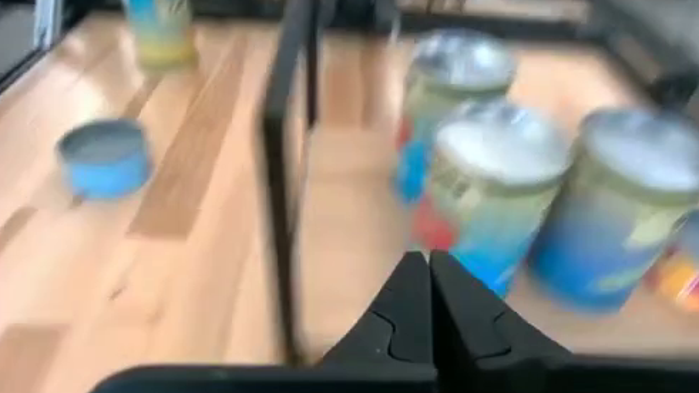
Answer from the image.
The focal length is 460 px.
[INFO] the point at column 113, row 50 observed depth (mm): 576
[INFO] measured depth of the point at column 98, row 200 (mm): 382
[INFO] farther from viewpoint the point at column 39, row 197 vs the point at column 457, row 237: point at column 39, row 197
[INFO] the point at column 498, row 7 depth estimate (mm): 736
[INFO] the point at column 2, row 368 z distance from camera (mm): 276
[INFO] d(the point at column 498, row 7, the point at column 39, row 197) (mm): 681
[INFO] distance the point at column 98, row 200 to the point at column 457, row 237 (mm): 299
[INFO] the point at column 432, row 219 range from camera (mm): 237
